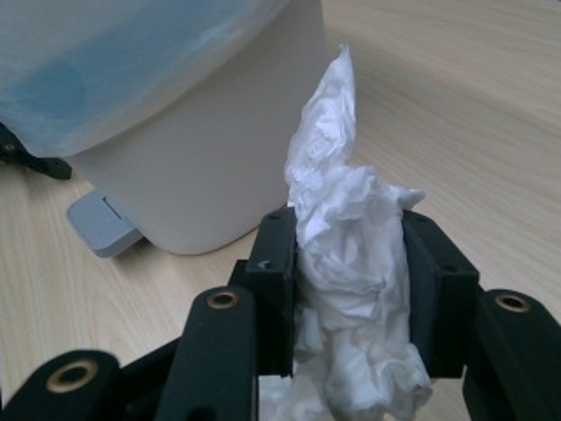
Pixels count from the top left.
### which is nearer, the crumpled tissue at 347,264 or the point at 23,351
The crumpled tissue at 347,264

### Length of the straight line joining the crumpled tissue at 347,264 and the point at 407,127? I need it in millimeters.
261 millimeters

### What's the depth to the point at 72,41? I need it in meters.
0.153 meters

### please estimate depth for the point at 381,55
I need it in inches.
15.4 inches

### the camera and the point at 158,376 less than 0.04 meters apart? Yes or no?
No

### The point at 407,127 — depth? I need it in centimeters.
31.2 centimeters

